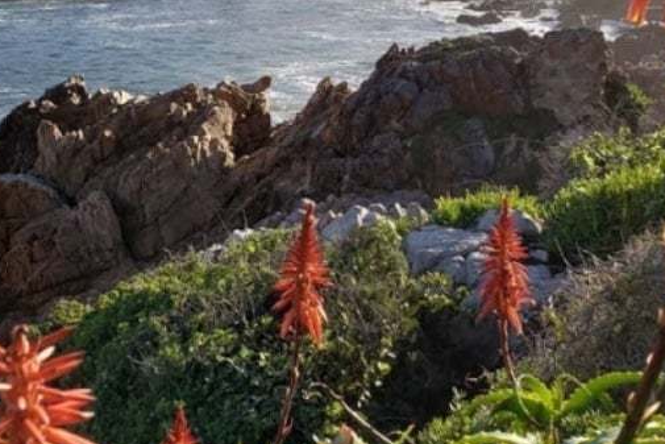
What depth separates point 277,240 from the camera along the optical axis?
724 centimetres

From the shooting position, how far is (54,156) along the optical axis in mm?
14161

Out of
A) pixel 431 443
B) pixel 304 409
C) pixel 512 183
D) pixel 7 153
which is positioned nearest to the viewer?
pixel 431 443

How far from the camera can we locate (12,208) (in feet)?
44.4

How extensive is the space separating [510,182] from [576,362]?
289 inches

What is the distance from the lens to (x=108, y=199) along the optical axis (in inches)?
513

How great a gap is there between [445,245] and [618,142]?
2.94 m

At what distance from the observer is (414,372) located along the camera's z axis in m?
5.50

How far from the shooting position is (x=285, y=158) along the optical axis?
13525 mm

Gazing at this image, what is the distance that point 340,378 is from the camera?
5336 millimetres

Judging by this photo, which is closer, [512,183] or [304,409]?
[304,409]

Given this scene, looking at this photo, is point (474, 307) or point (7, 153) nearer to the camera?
point (474, 307)

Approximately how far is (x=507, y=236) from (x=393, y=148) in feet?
32.6

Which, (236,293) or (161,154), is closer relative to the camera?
(236,293)

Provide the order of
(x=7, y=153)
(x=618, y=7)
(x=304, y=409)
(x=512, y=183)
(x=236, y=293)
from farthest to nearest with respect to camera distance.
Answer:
(x=618, y=7)
(x=7, y=153)
(x=512, y=183)
(x=236, y=293)
(x=304, y=409)

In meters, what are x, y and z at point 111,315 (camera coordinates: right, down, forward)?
(-1.60, 0.67, 7.07)

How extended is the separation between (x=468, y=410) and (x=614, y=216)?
3537 millimetres

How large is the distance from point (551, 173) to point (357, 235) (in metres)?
3.40

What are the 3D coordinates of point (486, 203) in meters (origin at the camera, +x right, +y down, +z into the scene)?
(1.17, -0.15, 7.51)

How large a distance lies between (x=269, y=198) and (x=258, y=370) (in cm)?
755

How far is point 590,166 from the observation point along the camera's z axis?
819 cm

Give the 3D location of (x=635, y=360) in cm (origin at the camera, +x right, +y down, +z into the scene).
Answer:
(127, 57, 424)

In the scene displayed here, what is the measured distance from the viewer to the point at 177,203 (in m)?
13.1
